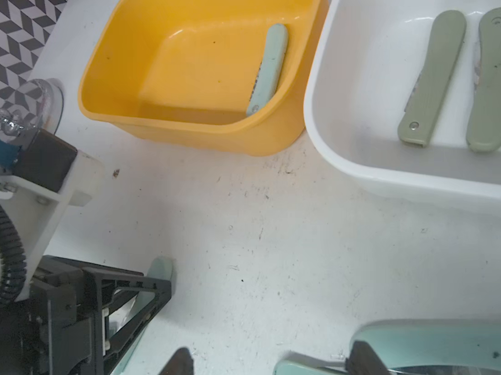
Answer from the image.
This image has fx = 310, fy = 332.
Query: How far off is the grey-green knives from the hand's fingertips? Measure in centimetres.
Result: 22.6 centimeters
